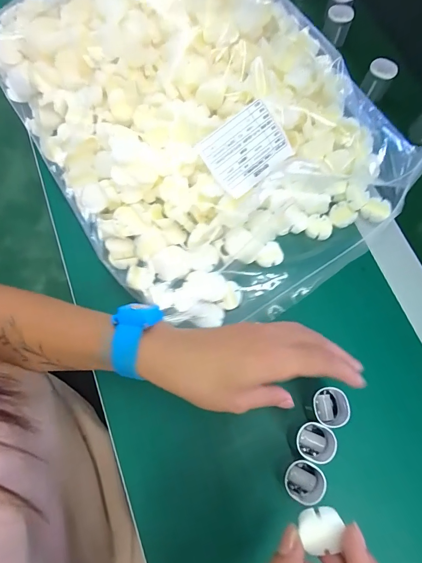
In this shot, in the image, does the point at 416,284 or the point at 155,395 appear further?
the point at 416,284

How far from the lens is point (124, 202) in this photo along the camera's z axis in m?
0.333

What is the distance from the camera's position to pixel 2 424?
213 mm

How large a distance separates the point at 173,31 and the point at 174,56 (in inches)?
0.98

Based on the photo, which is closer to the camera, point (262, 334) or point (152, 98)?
point (262, 334)

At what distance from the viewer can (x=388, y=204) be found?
350 mm

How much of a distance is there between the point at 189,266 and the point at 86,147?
0.502 ft

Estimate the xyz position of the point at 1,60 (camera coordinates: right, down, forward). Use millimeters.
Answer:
(-232, -245, 387)

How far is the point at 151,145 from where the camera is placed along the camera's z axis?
32.9 centimetres

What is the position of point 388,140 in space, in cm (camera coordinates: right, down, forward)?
(18.0, -14.3, 35.4)

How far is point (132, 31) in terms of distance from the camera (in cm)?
35.0

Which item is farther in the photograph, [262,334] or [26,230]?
[26,230]

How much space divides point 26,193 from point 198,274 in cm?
115.4

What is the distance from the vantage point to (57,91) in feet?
1.256

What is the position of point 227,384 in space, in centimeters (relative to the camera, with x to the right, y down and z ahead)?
(1.1, 7.0, 23.7)

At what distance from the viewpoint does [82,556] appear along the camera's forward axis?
0.300 m

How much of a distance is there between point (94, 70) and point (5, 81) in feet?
0.375

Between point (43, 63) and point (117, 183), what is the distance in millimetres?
180

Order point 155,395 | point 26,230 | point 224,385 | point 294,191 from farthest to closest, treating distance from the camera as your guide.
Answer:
point 26,230 > point 294,191 > point 155,395 > point 224,385

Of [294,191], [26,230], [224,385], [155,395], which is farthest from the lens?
[26,230]

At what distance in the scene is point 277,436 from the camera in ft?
0.995

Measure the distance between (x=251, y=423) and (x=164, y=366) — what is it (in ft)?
0.377

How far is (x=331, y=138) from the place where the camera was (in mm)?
348
